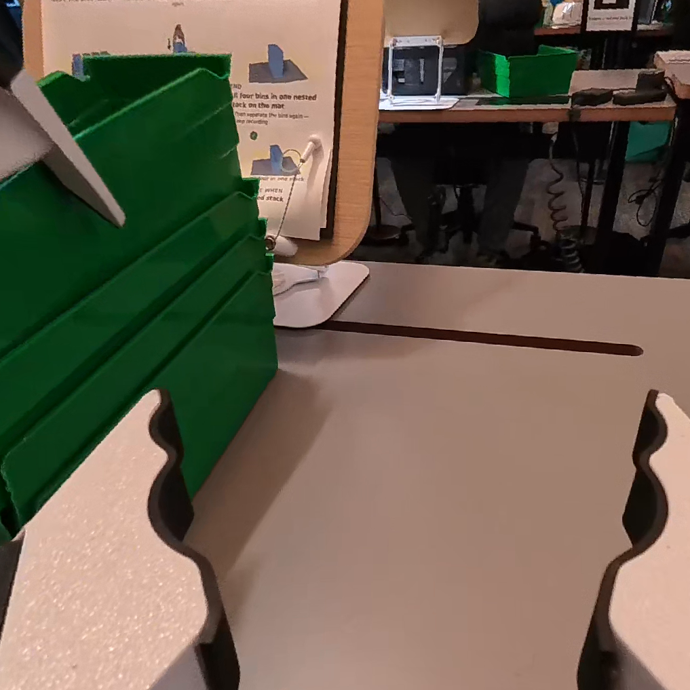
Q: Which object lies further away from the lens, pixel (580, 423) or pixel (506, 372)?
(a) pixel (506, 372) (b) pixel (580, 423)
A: a
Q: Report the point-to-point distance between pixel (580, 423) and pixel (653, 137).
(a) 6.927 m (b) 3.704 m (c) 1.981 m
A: b
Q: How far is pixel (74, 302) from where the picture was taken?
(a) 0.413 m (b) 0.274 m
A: b
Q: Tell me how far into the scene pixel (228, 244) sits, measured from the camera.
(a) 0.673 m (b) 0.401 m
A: b
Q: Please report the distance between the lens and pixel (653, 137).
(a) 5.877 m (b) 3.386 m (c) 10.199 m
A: b
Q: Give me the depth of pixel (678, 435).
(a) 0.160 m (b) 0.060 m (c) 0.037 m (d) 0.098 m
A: d
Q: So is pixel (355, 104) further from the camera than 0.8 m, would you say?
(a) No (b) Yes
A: a
